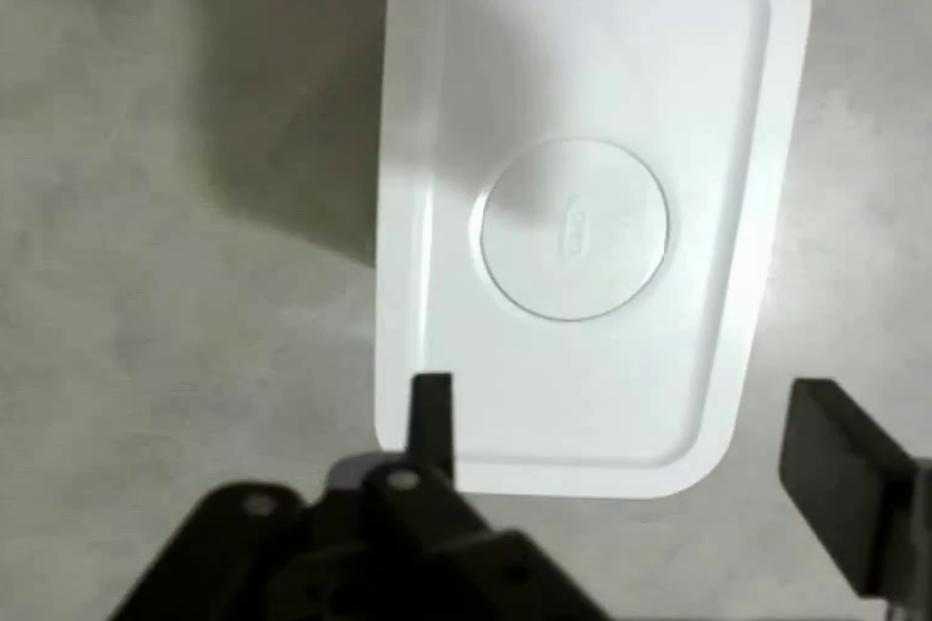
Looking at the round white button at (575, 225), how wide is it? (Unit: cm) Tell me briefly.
To grasp the round white button at (575, 225), the gripper must open about 4.9 cm.
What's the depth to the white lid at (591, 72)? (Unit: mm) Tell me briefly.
From where the picture was taken, the white lid at (591, 72) is about 221 mm away.
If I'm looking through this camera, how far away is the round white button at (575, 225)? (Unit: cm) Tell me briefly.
The camera is separated from the round white button at (575, 225) by 23.6 cm.
